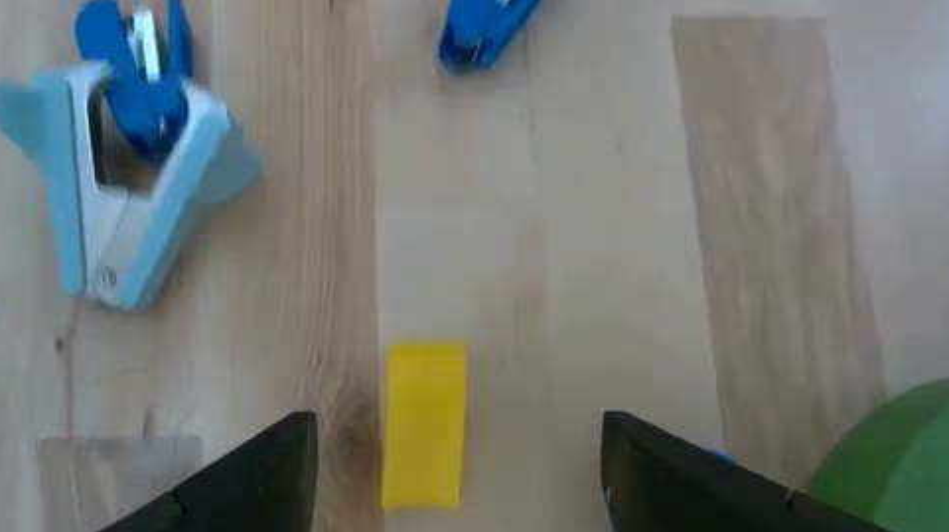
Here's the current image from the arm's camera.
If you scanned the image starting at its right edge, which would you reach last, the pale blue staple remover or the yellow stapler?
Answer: the pale blue staple remover
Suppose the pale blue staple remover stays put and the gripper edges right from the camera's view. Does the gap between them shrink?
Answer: no
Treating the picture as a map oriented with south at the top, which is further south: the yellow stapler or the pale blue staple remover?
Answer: the pale blue staple remover
